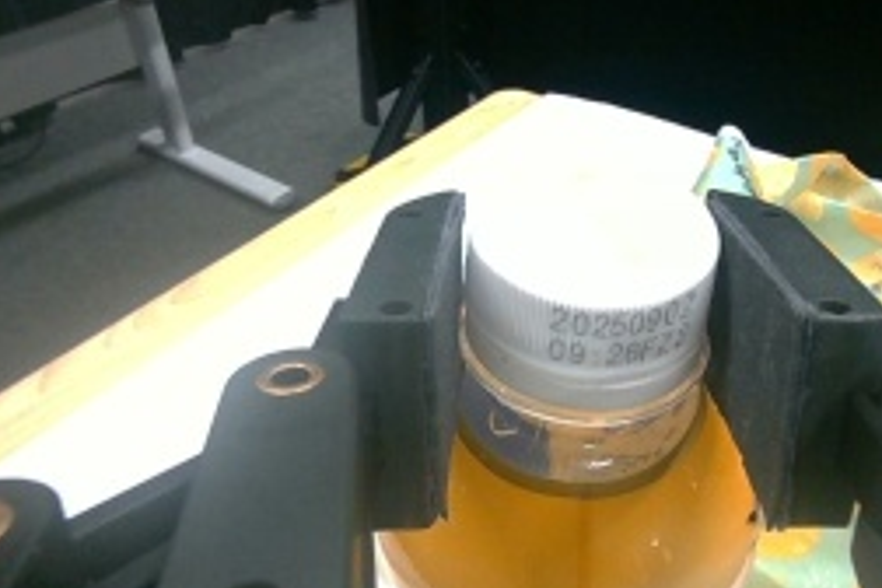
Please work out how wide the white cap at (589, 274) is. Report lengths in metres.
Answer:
Roughly 0.029 metres.
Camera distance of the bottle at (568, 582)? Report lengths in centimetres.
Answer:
Roughly 9.4 centimetres.
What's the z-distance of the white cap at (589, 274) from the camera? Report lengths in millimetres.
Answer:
Roughly 86 millimetres.
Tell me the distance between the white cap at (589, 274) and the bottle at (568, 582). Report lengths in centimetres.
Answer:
Roughly 3.9 centimetres.
